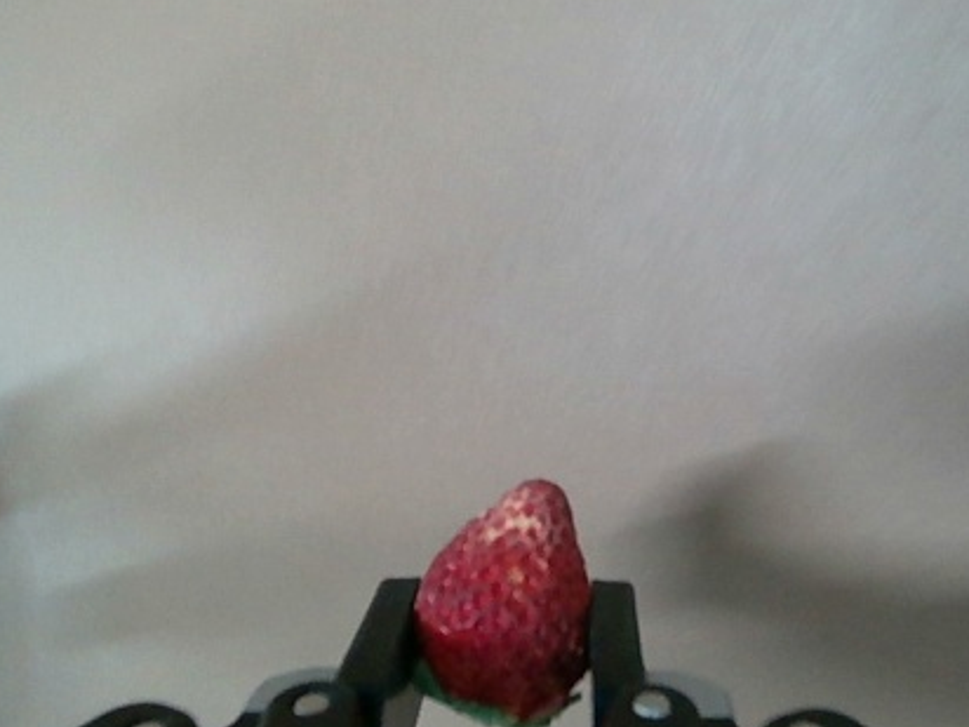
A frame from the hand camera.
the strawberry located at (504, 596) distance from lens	14 cm
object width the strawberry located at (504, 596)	3 cm
